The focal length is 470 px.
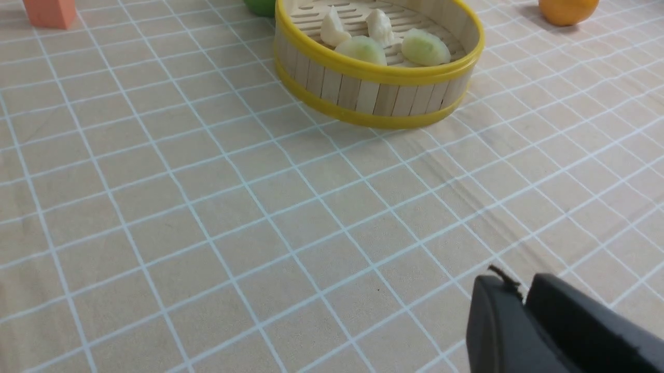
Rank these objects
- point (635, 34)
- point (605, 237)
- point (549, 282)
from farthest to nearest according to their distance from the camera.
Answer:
point (635, 34) > point (605, 237) > point (549, 282)

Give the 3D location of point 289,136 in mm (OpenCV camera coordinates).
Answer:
(-43, -53, 442)

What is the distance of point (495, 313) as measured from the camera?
9.4cm

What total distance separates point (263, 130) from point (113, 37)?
21.4 centimetres

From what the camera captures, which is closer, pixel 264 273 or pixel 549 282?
pixel 549 282

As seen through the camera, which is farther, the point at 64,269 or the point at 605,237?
the point at 605,237

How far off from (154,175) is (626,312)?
0.388 m

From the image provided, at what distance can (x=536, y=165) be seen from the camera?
0.466m

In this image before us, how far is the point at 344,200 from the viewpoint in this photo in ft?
1.301

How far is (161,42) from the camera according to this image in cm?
51.4

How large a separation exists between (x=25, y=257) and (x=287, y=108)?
25.7 cm

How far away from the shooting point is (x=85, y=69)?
463mm

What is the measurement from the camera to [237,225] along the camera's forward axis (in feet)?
1.191

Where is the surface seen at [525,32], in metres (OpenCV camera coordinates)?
(0.270, -0.227, 0.668)

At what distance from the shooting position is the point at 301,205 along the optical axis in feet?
1.267

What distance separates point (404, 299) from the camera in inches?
13.35

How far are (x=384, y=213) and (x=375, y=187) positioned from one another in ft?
0.098

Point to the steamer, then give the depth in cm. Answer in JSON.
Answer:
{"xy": [378, 95], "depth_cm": 44.0}
